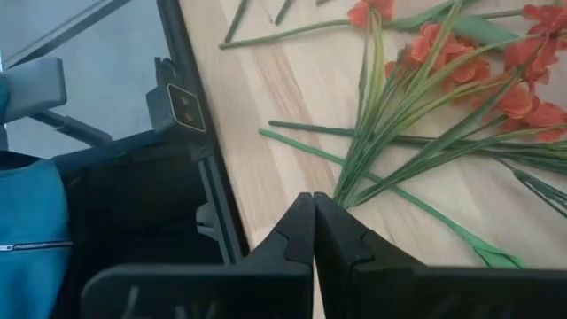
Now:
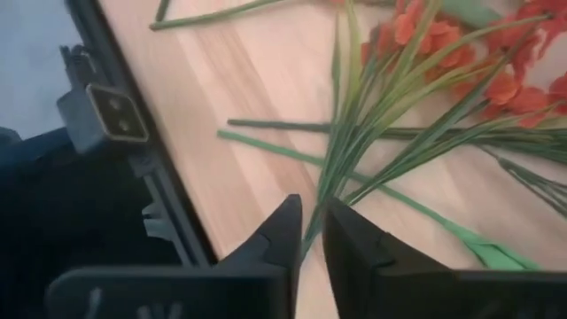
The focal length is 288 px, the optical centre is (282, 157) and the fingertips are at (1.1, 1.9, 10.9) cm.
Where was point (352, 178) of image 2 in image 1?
[368, 178]
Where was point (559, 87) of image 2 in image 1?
out of view
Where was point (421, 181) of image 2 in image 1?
[437, 187]
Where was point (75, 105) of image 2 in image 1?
[158, 97]
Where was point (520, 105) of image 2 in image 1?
[537, 120]
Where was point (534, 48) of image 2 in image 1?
[547, 66]
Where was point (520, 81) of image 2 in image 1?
[534, 96]
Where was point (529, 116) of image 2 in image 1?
[545, 131]
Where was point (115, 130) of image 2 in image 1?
[182, 120]
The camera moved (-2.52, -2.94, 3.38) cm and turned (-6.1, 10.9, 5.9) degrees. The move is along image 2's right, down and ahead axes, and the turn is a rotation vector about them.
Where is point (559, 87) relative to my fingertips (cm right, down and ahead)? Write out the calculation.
Match in image 1: out of view, so can't triangulate
Estimated depth ≈ 18.9 cm
Right of the camera ≈ 18.4 cm
Down from the camera ≈ -4.7 cm
Offset = (right, down, depth) - fingertips = (18.4, -4.7, 18.9) - (1.1, 1.9, 10.9) = (17.3, -6.6, 8.0) cm
If I closed now, would that point be between the fingertips? no
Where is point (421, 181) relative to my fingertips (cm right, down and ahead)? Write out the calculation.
Match in image 1: (437, 187)
Lens distortion: small
With the camera's turn undone = (437, 187) rotated by (6.1, -10.9, -5.9) degrees = (372, 143)
Shift in x = 372 - 421 = -49 px
Pixels from centre = 372 - 282 = 90 px
Depth = (focal length * move right - pixels from centre * move ahead) / shift = (288 * (-2.52) - 90 * 3.38) / (-49) = (-725.76 - 304.2) / (-49) = -1029.96 / (-49) = 21.0 cm
Right of the camera = (x - centre x) * depth / focal length = (421 - 282) * 21.0 / 288 = 10.1 cm
Down from the camera = (y - centre y) * depth / focal length = (181 - 157) * 21.0 / 288 = 1.8 cm
Offset = (right, down, depth) - fingertips = (10.1, 1.8, 21.0) - (1.1, 1.9, 10.9) = (9.0, -0.1, 10.1) cm
If I closed now, would that point be between the fingertips? no
